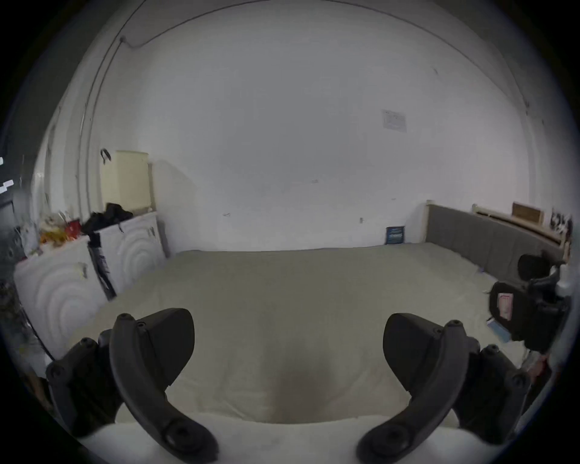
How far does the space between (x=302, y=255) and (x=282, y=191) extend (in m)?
0.45

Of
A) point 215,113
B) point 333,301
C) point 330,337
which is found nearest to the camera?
point 330,337

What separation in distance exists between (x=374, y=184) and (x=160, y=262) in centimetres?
174.6

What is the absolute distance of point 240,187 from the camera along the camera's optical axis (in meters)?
1.15

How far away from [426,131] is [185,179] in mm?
2015

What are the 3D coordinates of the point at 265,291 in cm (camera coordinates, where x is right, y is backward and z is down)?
(-10.6, -69.1, 24.9)

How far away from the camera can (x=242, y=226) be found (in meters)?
1.22

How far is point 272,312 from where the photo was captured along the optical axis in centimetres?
56.1

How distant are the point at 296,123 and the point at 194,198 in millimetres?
927

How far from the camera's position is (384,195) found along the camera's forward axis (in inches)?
44.40

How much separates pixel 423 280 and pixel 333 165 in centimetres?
89.2

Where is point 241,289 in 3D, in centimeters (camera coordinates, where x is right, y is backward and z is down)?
(-21.6, -71.0, 24.9)

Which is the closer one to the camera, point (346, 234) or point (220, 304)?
point (220, 304)

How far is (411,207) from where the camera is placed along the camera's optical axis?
1134 millimetres

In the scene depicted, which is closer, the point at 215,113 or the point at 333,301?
the point at 333,301

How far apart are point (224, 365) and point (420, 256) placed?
113.4cm

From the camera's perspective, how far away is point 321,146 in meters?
1.06

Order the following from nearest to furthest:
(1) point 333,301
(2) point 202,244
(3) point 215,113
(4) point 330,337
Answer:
(4) point 330,337, (1) point 333,301, (3) point 215,113, (2) point 202,244

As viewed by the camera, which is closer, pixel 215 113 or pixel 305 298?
pixel 305 298

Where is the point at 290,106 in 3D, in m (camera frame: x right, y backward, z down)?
(0.002, -0.985, -0.883)

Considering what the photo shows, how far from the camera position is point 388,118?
38.25 inches

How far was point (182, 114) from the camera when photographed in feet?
3.25

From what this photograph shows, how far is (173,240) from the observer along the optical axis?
1265 mm
